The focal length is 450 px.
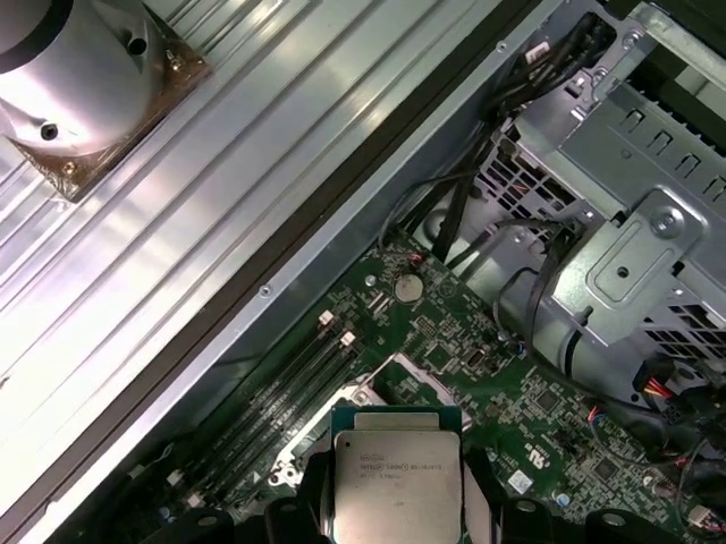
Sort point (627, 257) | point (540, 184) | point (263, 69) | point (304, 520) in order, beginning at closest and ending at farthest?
point (304, 520), point (627, 257), point (540, 184), point (263, 69)

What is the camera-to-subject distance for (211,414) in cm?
31.6

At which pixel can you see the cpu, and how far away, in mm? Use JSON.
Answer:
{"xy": [395, 487], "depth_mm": 150}

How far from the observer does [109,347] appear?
14.12 inches

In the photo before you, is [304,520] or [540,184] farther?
[540,184]

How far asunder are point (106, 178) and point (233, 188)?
4.25 inches

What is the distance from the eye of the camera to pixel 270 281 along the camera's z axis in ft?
0.571

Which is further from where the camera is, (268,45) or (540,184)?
(268,45)

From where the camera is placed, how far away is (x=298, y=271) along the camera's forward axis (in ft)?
0.571

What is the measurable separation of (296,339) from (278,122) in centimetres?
18.1

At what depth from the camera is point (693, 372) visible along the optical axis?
297mm

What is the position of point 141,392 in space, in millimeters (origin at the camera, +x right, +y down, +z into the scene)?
(-84, 44, 171)

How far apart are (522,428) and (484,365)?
0.163 ft

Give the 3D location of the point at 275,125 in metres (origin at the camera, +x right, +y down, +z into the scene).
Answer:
(-0.071, -0.127, 0.371)

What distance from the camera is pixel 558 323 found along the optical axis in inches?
12.87

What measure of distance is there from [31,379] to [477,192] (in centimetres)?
38.3

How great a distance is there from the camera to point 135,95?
344 millimetres

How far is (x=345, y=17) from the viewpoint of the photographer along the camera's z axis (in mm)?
375
